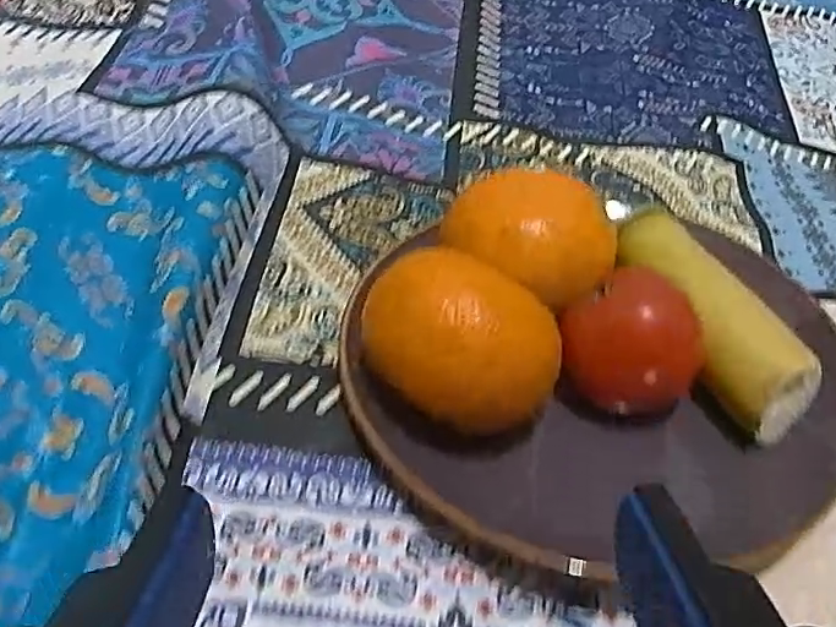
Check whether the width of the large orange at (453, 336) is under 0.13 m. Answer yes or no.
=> yes
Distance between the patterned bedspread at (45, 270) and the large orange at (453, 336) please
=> about 0.150 m
